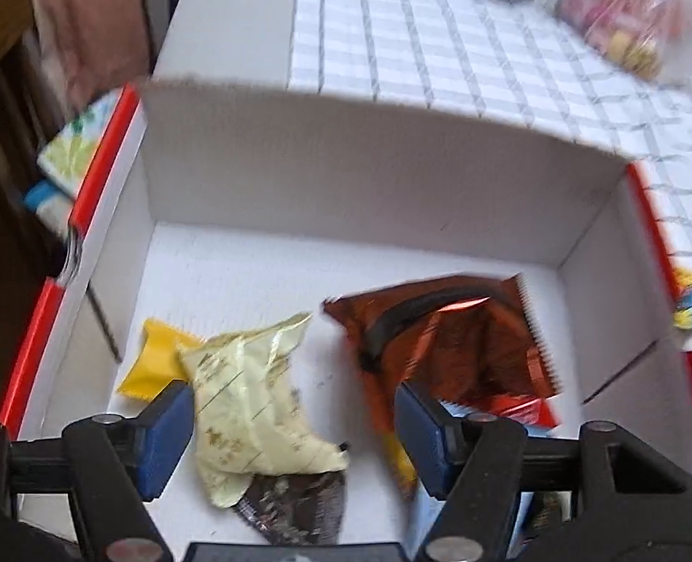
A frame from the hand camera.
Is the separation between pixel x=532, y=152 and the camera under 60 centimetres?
Yep.
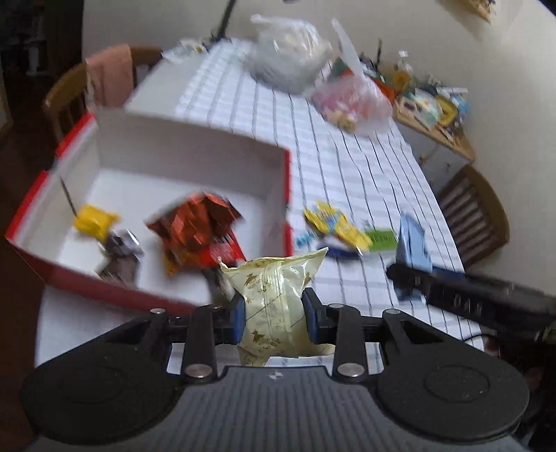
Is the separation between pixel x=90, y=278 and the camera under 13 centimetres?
Nope.
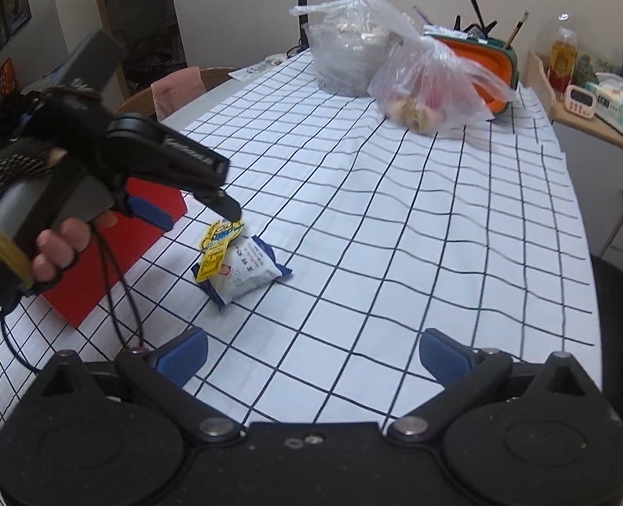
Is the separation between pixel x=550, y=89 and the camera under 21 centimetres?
Nope.
